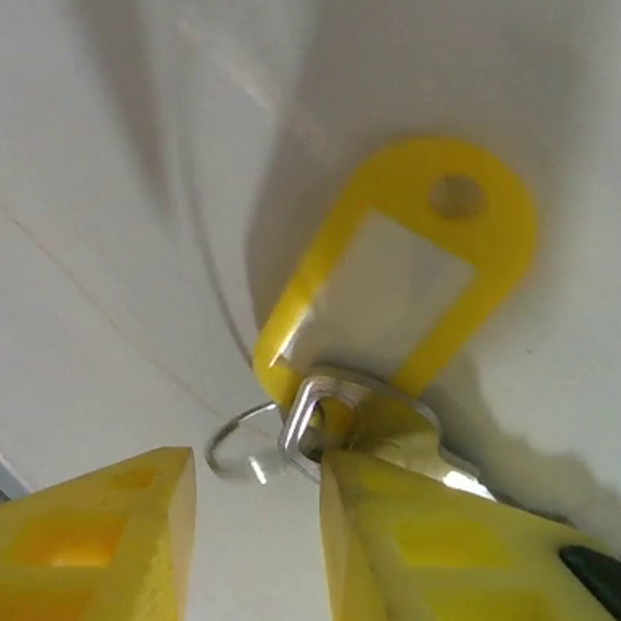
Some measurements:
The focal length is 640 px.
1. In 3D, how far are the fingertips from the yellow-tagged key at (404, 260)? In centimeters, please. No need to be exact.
4 centimeters
